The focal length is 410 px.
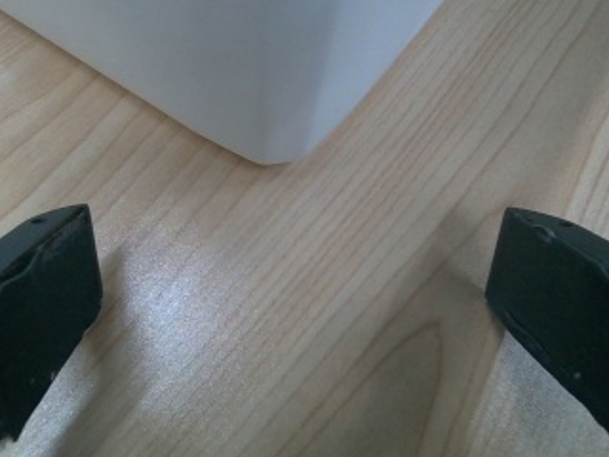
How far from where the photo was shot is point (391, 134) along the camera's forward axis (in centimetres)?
12.1

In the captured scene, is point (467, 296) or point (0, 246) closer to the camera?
point (0, 246)

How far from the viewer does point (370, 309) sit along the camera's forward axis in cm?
10.1

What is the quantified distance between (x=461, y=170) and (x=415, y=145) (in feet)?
0.05

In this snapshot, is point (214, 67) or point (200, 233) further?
point (200, 233)

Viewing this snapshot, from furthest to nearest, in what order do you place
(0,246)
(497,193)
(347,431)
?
(497,193) > (347,431) > (0,246)

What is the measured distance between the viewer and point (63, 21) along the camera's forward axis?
10.4cm

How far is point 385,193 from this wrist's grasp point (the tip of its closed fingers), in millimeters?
24

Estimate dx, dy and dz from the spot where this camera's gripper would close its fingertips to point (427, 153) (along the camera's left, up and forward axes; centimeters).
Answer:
(-3.4, 2.3, 0.8)

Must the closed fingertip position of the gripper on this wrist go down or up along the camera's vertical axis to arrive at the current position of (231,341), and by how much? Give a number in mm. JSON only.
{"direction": "down", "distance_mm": 24}

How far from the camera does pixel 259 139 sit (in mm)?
97

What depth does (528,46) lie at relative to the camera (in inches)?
5.53

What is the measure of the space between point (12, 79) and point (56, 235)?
0.08 metres

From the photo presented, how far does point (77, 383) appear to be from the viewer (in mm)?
87

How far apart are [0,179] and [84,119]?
0.091 feet

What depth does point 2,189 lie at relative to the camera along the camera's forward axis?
0.10 meters

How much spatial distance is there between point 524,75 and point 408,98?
40 millimetres

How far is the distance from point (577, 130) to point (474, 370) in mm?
80

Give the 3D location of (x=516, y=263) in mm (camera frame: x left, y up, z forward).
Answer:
(-39, -7, 80)

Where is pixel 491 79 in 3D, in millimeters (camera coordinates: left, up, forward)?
(-58, 47, 134)

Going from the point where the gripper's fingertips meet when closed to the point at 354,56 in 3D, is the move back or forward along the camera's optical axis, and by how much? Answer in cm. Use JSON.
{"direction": "back", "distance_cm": 2.0}

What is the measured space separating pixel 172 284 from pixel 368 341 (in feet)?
0.16

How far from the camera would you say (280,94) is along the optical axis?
0.272 ft

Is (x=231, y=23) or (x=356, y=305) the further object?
(x=356, y=305)

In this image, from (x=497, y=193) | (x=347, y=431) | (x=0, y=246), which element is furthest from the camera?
(x=497, y=193)

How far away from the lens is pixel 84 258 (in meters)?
0.08

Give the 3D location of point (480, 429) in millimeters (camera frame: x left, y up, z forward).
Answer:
(-38, -44, 93)
